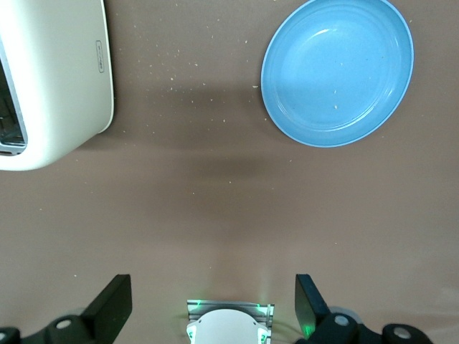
[INFO] range to the white toaster (centimetres): 26.7
[INFO] end effector lateral offset to the white toaster (centimetres; positive means left): +16.0
